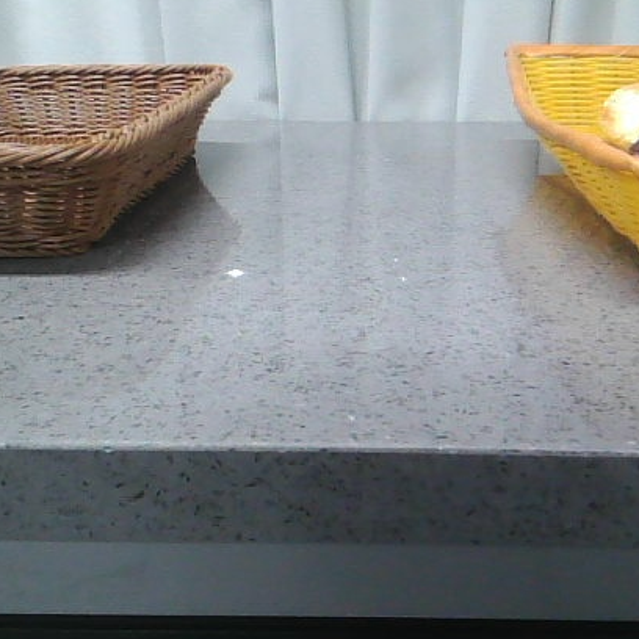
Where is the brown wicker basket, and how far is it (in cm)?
(8, 162), 35.9 cm
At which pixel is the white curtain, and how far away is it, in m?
(295, 43), 0.798 m
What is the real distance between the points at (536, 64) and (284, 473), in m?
0.52
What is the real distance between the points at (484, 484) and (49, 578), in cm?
17.3
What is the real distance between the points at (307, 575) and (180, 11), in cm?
67.6
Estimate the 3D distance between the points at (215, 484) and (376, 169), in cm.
64.5
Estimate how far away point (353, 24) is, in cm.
83.4
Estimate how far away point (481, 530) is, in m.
0.26
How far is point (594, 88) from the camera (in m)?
0.67
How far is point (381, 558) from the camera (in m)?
0.29
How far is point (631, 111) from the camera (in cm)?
57.6
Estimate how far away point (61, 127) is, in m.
0.67
